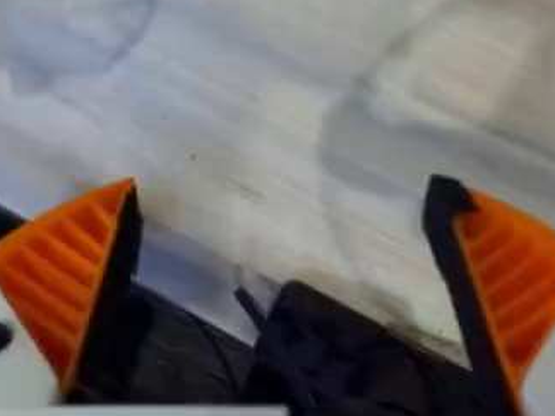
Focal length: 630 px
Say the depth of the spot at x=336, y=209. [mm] Roughly 427 millimeters from the viewpoint.
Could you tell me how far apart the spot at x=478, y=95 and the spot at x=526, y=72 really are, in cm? Straight line: 3.0 centimeters.
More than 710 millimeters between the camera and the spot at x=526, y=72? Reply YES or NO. NO
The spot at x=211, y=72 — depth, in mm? Somewhere near 421 millimeters.
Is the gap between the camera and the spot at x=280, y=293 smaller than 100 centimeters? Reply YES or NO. YES
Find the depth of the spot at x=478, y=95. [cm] Depth: 37.8 centimeters.
